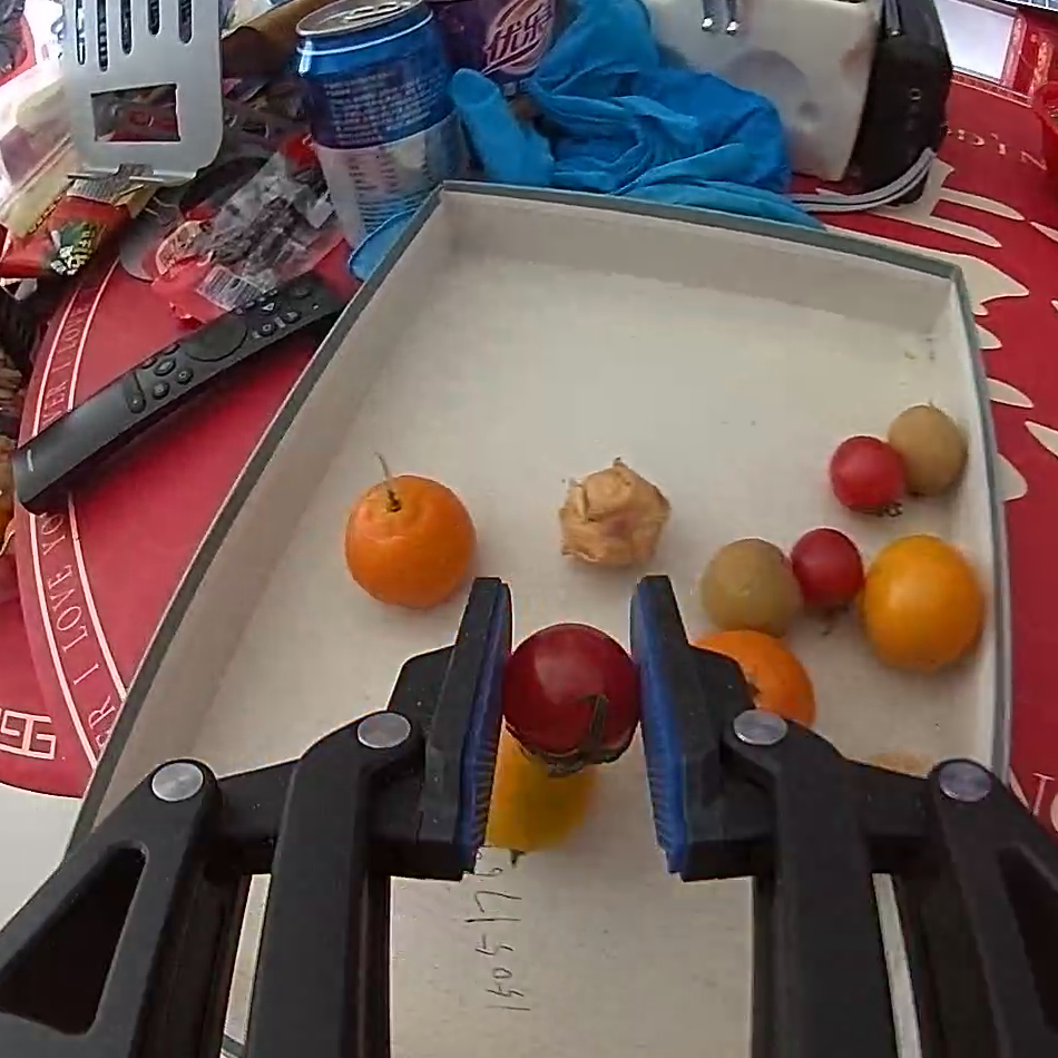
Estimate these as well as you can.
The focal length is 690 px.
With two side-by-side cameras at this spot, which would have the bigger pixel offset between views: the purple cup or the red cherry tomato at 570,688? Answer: The red cherry tomato
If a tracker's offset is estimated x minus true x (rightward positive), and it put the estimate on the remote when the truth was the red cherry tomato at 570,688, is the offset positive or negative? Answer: Negative
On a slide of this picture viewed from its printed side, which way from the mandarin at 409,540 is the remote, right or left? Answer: Left
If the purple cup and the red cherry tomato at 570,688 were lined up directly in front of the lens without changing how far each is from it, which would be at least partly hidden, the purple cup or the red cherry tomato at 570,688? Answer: The purple cup
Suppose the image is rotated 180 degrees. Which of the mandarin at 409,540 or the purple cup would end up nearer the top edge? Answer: The mandarin
